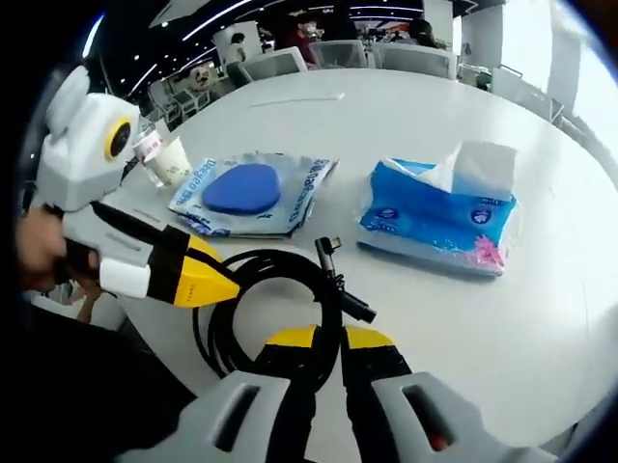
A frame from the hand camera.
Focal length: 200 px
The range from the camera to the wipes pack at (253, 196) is 8.7 in.
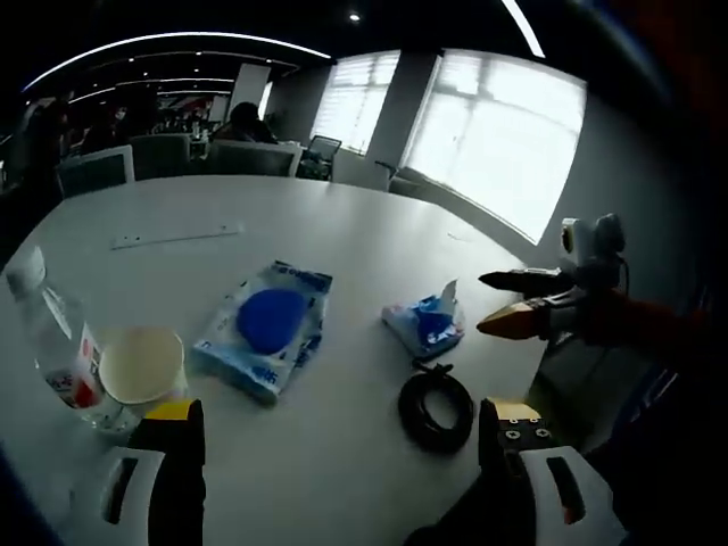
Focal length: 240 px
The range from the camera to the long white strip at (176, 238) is 15.4 in.
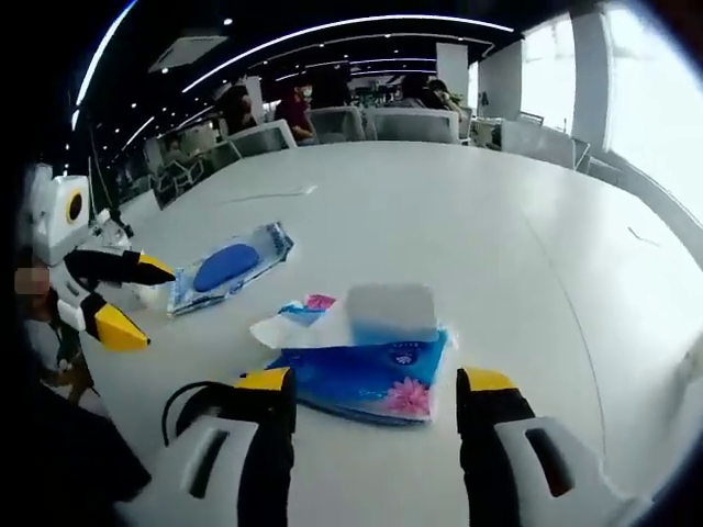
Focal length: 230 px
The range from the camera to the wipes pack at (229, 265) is 12.0 in.
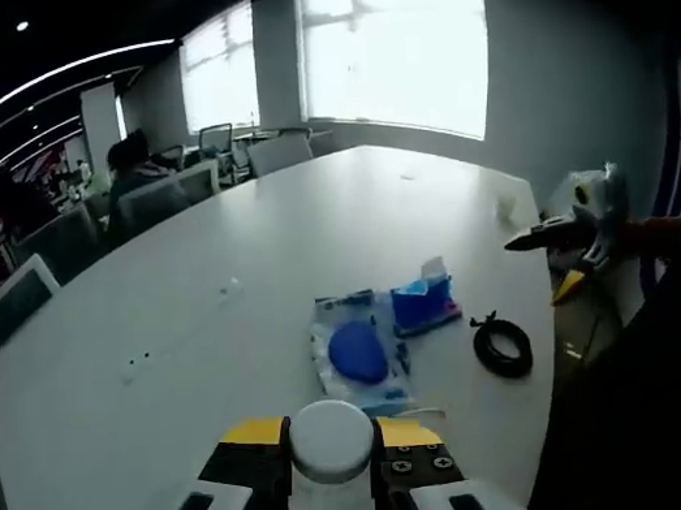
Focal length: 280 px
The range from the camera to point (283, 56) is 99.5 in.
